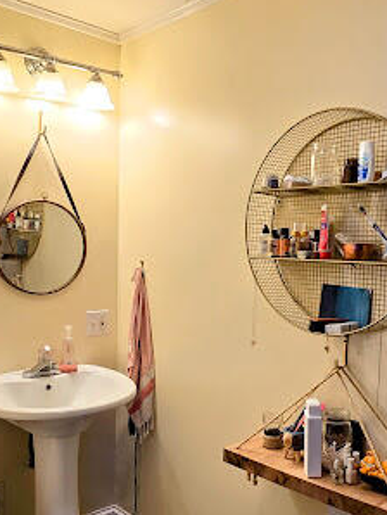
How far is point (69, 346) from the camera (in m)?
2.621
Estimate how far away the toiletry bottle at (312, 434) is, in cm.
169.8
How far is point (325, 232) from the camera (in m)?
1.785
